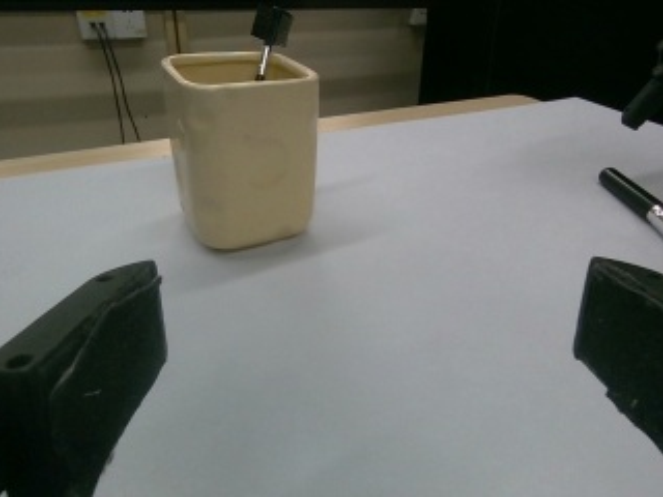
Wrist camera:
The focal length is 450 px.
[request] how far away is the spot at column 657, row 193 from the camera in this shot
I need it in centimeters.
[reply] 41.3 cm.
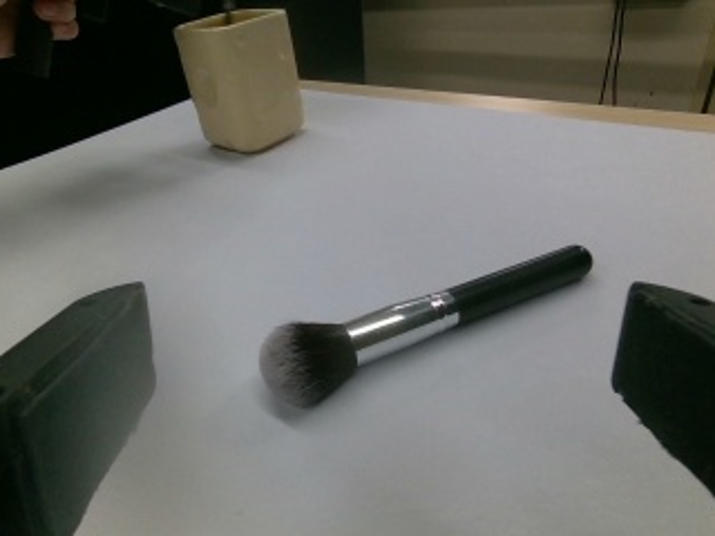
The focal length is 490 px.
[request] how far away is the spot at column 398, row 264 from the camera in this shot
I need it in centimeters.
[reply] 27.2 cm.
